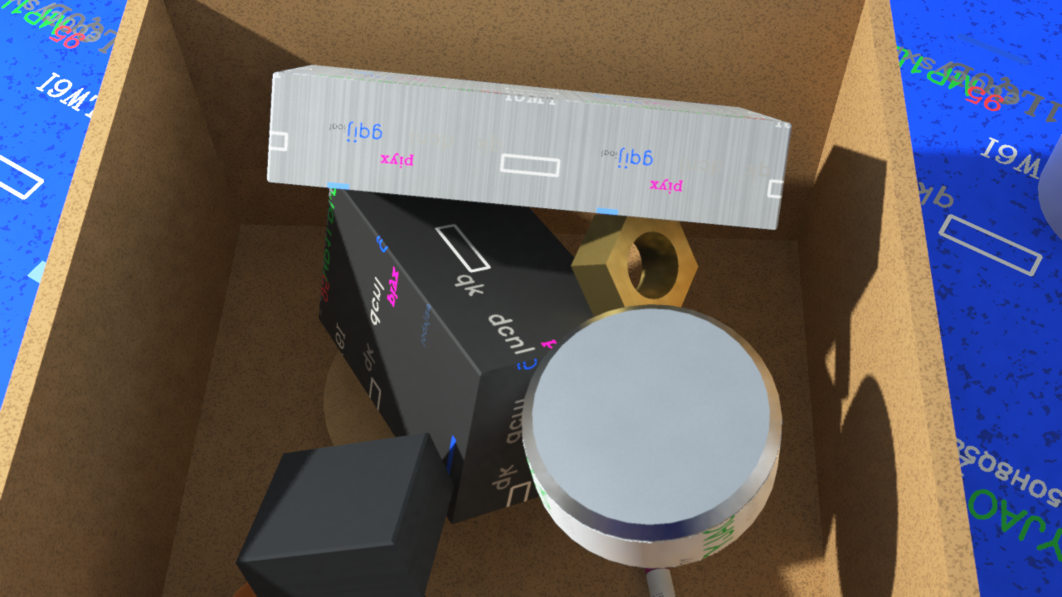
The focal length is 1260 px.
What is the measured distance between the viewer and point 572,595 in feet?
1.763

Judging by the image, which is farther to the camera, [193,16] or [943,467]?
[193,16]

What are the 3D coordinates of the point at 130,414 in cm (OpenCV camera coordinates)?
(-15.7, 4.5, 49.4)

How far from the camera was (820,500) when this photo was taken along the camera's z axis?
1.828 feet

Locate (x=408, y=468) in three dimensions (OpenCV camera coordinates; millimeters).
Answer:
(-43, 59, 439)

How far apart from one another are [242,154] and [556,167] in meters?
0.221

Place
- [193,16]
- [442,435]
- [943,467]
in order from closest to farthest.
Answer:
[943,467]
[442,435]
[193,16]

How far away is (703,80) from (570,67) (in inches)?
2.26

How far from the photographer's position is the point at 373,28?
0.525 m

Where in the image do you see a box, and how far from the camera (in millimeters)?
(526, 146), 432 millimeters

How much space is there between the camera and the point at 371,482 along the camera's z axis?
0.440 meters

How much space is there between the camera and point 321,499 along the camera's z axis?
1.446 ft

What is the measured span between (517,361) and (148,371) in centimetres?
16.8

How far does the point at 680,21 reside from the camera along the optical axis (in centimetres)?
51.3

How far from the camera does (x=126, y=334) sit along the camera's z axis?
487 millimetres

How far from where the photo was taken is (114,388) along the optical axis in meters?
0.475

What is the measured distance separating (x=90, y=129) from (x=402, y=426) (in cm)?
16.2

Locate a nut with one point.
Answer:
(611, 258)
